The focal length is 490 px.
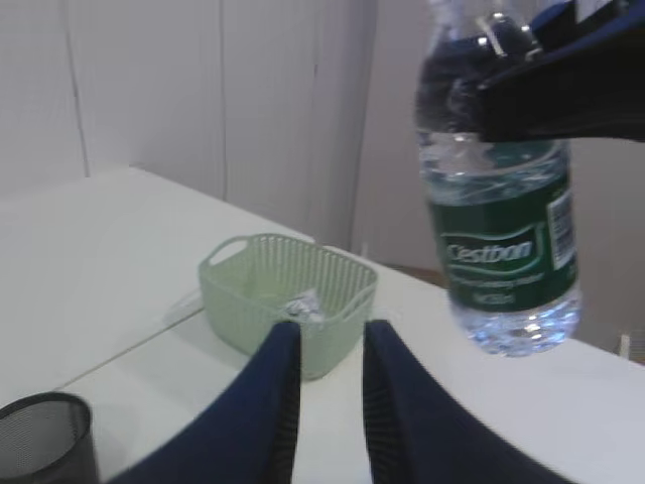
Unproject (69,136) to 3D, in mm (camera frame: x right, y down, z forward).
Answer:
(-540, -190, 1064)

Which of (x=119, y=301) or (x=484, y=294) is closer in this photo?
(x=484, y=294)

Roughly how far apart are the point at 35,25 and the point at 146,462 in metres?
1.10

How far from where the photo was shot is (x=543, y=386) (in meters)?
0.57

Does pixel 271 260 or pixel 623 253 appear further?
pixel 623 253

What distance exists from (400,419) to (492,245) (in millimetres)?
110

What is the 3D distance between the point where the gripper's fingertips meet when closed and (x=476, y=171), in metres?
0.08

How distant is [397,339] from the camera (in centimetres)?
10.6

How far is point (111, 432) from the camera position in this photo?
496mm

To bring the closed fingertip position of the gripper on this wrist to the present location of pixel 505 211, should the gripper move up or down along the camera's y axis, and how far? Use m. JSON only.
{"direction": "up", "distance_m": 0.037}

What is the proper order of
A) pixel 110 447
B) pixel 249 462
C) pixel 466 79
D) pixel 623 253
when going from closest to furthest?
pixel 249 462, pixel 466 79, pixel 110 447, pixel 623 253

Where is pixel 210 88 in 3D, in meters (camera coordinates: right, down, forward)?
(-0.298, -0.364, 1.316)

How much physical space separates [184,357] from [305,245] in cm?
21.2

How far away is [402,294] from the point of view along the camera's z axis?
0.74m

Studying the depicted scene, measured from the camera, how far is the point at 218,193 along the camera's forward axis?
1.46 meters

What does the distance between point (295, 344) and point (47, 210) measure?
0.99m

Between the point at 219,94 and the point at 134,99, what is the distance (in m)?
0.26

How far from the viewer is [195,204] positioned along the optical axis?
39.85 inches

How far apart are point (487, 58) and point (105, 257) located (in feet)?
2.52

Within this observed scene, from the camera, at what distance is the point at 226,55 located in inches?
52.06

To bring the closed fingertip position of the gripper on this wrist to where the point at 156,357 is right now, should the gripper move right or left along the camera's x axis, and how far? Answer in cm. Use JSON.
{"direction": "left", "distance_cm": 20.1}

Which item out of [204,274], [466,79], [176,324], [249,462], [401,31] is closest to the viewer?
[249,462]

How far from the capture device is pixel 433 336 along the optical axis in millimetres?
650

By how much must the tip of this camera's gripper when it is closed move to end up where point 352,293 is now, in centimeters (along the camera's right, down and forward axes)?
(3.5, 5.5, 51.1)

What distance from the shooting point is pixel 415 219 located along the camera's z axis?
1886 mm

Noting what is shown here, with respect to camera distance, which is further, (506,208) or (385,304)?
(385,304)

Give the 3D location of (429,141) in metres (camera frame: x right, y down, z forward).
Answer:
(0.038, -0.030, 0.175)
